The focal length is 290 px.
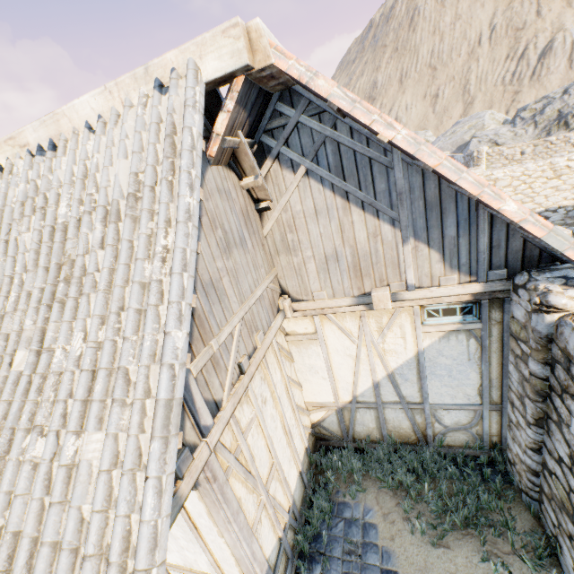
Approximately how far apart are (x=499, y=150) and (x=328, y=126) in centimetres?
2265

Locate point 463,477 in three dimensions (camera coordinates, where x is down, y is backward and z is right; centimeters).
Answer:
(291, -438, 269)

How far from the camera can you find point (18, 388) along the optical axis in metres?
2.28

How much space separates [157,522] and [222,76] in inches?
123

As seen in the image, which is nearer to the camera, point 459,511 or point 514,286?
point 514,286

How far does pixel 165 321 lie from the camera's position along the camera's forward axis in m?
1.92

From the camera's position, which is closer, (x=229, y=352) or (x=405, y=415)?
(x=229, y=352)

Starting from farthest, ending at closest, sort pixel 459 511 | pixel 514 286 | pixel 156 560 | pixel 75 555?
1. pixel 459 511
2. pixel 514 286
3. pixel 75 555
4. pixel 156 560

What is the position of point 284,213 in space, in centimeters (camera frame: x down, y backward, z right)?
(-97, -379, -3)

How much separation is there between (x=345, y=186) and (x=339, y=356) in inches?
102

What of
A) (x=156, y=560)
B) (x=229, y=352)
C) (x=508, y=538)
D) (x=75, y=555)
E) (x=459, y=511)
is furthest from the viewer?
(x=459, y=511)

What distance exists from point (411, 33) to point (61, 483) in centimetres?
9086

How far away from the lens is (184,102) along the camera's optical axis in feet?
7.68

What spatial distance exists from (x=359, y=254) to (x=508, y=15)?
255 ft

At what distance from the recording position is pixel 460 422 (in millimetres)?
4512

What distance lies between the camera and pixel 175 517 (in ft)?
6.23

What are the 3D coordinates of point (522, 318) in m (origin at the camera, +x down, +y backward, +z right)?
(0.35, -3.16, 2.59)

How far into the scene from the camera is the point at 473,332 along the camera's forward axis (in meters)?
3.86

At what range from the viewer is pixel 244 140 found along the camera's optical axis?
122 inches

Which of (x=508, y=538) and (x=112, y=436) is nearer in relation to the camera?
(x=112, y=436)

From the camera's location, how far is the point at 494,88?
153ft

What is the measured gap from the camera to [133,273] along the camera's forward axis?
220 centimetres

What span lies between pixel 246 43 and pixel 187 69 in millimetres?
524
